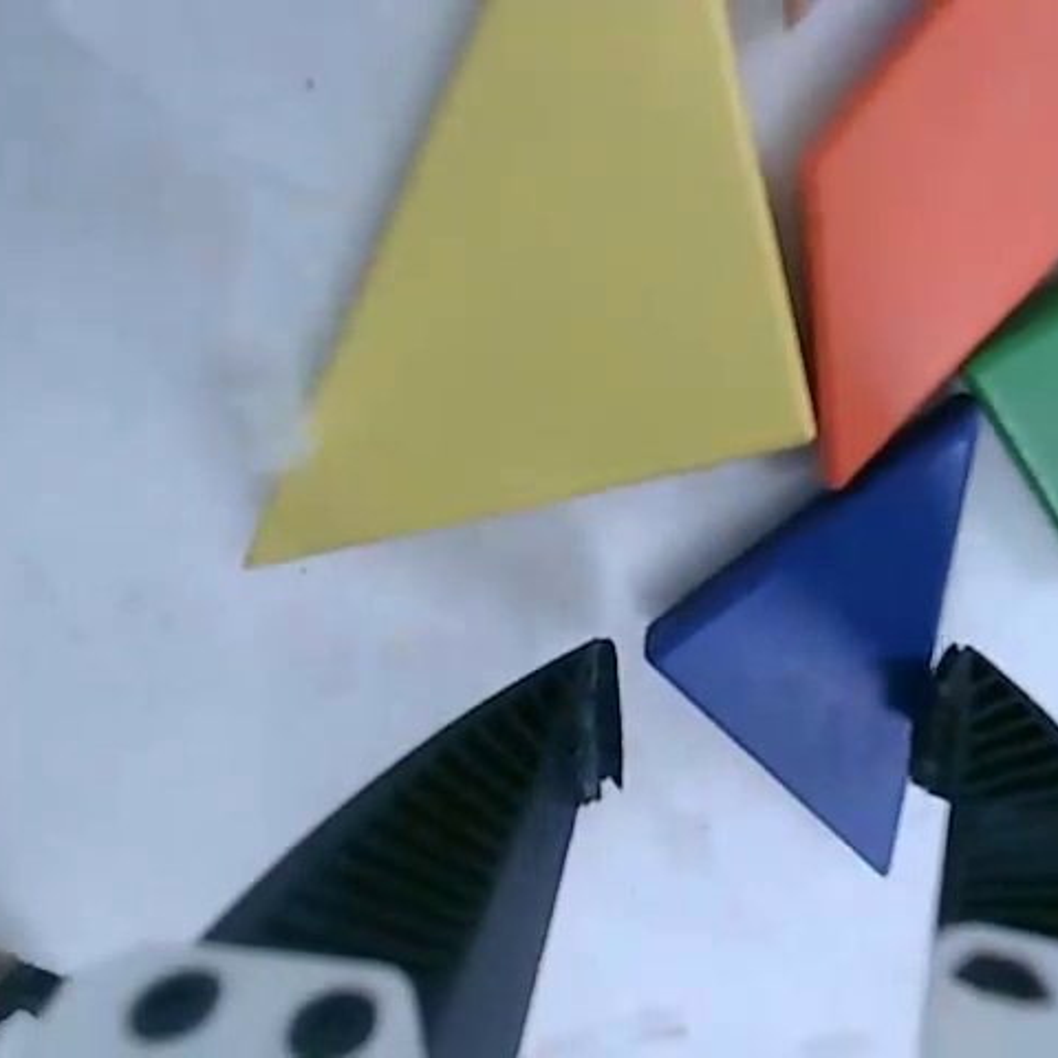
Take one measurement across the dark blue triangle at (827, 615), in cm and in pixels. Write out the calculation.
Actual size ~ 3.3 cm
Edges: (694, 589), (934, 637)
Size in the image = sqrt((934 - 694)**2 + (637 - 589)**2) = 245 px
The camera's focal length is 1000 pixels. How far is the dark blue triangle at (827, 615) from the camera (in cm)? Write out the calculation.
Distance = focal length * actual size / size in the image = 1000 * 3.3 / 245 = 13.5 cm
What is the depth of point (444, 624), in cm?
14.5
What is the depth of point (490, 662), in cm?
14.8
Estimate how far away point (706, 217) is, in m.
0.109
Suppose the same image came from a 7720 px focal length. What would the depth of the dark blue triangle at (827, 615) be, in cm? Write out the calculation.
Distance = focal length * actual size / size in the image = 7720 * 3.3 / 245 = 104.0 cm
